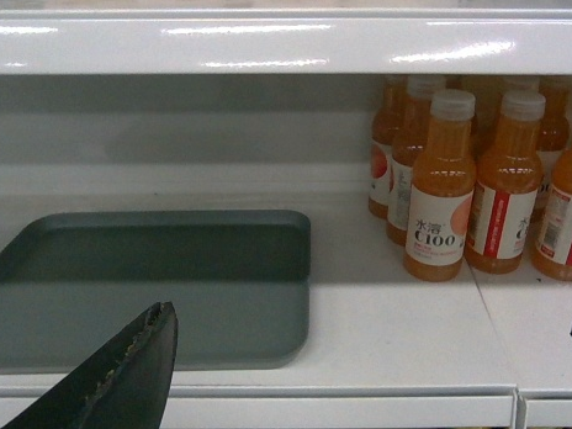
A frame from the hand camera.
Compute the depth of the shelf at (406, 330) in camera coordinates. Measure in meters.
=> 0.453m
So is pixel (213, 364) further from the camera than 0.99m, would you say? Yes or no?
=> no
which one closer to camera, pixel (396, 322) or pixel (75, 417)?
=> pixel (75, 417)
